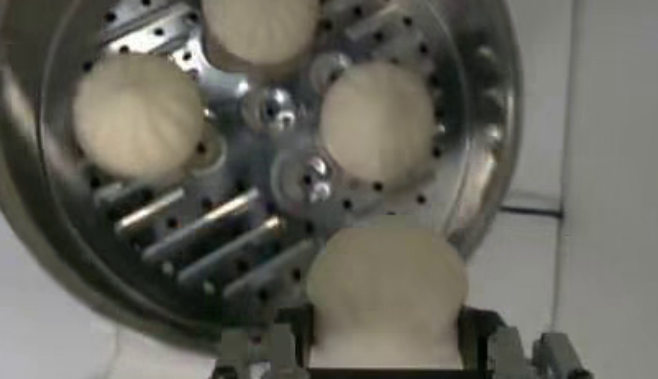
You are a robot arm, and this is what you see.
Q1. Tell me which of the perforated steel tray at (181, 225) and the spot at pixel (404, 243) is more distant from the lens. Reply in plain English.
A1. Between the perforated steel tray at (181, 225) and the spot at pixel (404, 243), the more distant from the lens is the perforated steel tray at (181, 225).

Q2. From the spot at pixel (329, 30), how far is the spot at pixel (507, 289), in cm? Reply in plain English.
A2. The spot at pixel (329, 30) and the spot at pixel (507, 289) are 30.6 cm apart.

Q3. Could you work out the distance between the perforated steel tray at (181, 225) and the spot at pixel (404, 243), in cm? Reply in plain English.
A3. The vector from the perforated steel tray at (181, 225) to the spot at pixel (404, 243) has a length of 17.3 cm.

